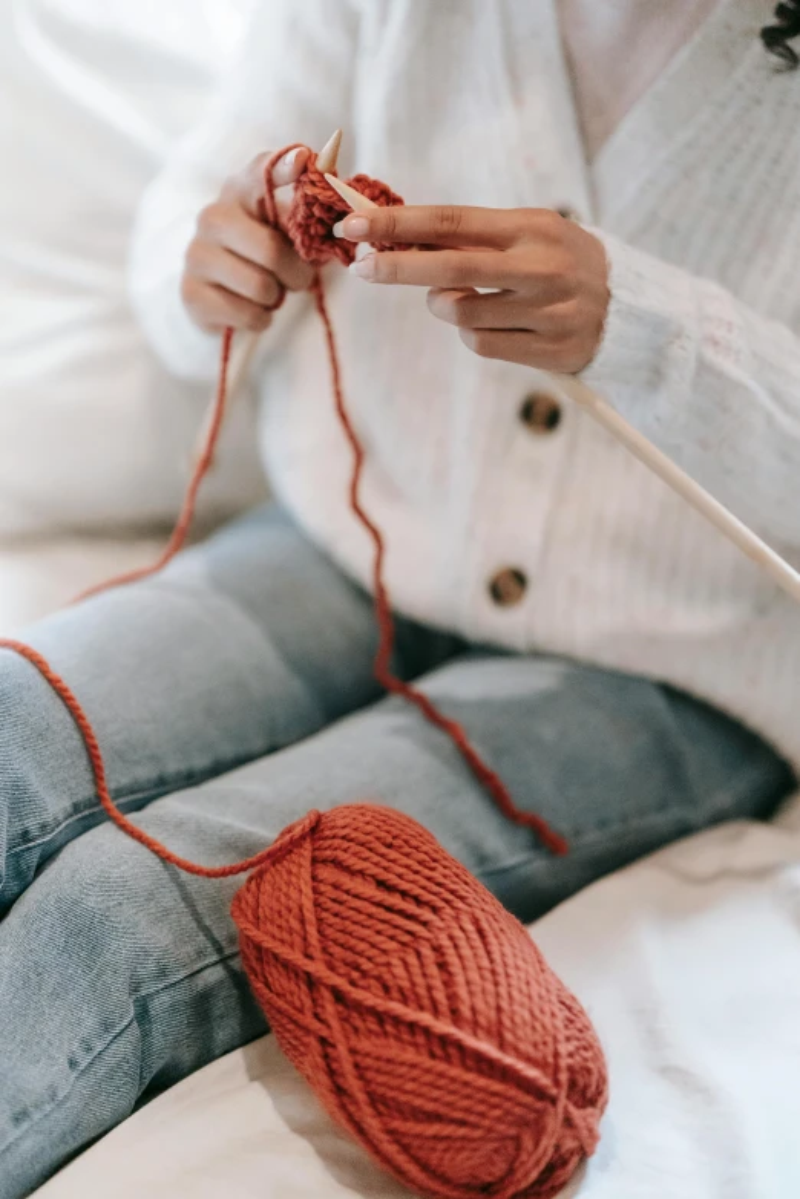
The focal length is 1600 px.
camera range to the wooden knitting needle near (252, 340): 717 mm.
